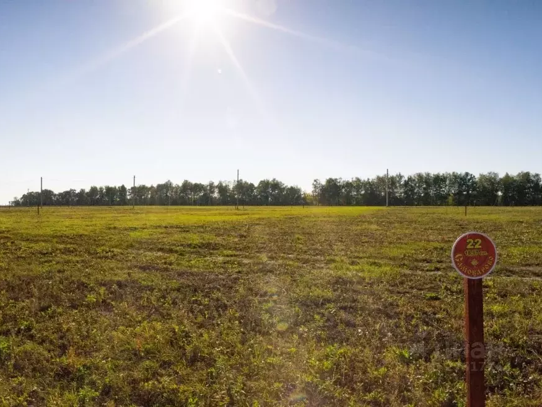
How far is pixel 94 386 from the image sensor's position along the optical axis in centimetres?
587

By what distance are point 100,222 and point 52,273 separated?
28226 mm

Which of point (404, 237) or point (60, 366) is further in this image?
point (404, 237)

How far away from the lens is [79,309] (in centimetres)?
931

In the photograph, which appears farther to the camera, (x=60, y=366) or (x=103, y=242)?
(x=103, y=242)

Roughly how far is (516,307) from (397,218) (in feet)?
131

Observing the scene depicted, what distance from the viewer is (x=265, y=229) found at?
105 feet

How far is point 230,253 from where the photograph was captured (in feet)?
61.1

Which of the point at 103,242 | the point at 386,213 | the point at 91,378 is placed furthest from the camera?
the point at 386,213

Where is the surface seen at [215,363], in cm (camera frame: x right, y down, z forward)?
(-107, 305, 659)

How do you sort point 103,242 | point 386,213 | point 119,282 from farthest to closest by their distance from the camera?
point 386,213 > point 103,242 > point 119,282

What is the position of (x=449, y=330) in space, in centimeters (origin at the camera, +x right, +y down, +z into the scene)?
(397, 283, 803)

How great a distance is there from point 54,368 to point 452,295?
10565 millimetres

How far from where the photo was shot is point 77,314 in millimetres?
8884

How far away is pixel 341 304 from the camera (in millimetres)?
9778

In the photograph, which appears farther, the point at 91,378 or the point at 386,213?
the point at 386,213

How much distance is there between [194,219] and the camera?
4634 centimetres

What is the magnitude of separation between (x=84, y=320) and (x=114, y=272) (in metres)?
5.13

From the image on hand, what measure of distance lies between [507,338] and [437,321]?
4.73 ft

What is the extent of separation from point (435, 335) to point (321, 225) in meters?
28.5

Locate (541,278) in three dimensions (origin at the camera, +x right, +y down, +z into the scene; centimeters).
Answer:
(971, 272, 1314)

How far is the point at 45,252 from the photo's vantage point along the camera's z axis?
1799cm

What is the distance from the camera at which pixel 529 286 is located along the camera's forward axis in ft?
38.9
